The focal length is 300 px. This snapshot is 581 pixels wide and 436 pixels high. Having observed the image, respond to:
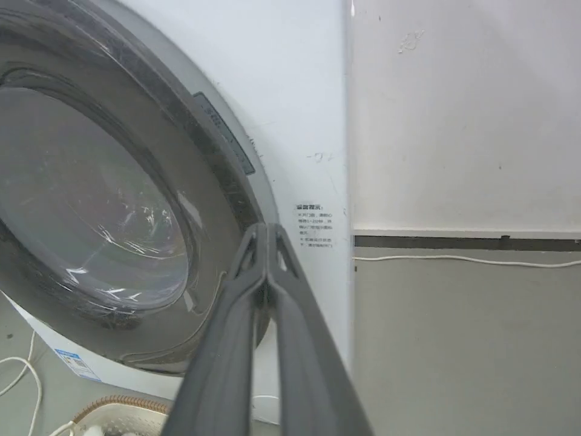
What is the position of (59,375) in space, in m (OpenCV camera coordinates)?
(-0.569, 0.392, 0.669)

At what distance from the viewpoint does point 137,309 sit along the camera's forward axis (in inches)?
15.09

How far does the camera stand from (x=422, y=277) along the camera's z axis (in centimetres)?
82.6

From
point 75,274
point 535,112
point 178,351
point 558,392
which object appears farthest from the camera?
point 535,112

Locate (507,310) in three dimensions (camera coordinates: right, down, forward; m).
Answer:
(0.491, 0.211, 0.714)

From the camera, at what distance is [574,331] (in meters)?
0.650

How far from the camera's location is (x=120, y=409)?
46.7 cm

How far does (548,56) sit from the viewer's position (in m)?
0.599

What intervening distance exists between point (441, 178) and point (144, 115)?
2.483 ft

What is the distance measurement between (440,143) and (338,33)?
25.23 inches

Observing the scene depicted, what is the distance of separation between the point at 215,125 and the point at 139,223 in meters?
0.227

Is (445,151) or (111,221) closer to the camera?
(111,221)

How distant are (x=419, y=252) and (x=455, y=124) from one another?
370 millimetres

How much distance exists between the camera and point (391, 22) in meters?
0.608

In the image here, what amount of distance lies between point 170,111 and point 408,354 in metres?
0.674

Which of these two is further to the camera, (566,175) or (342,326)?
(566,175)

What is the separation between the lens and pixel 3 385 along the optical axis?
660 millimetres

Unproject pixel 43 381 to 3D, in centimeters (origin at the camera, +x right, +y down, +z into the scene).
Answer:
(-60.7, 40.5, 66.1)

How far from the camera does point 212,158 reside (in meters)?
0.196

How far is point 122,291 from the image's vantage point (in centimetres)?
40.4

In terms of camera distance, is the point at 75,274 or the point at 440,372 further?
the point at 440,372

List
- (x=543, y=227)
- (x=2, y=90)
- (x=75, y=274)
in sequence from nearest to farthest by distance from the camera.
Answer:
(x=2, y=90) < (x=75, y=274) < (x=543, y=227)

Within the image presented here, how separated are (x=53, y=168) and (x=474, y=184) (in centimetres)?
86.0
